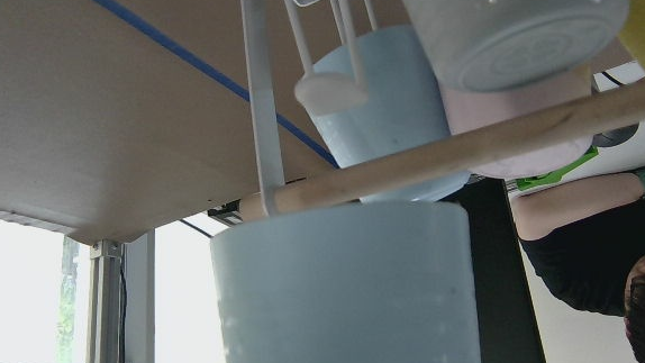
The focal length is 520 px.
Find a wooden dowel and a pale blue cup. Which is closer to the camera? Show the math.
Wooden dowel: pixel (615, 108), depth ≈ 16.9 cm
Pale blue cup: pixel (400, 118), depth ≈ 25.0 cm
Depths: 16.9 < 25.0
Closer: wooden dowel
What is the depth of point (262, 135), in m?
0.229
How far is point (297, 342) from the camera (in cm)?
10.0
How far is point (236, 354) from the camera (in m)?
0.111
